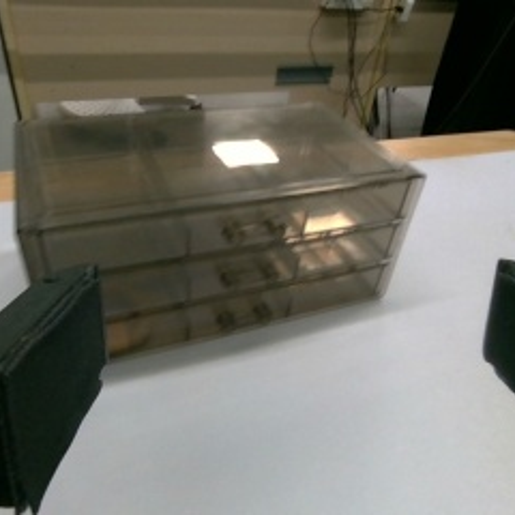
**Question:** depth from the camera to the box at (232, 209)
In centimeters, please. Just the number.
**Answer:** 24.8

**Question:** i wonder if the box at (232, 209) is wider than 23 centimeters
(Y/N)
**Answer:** N

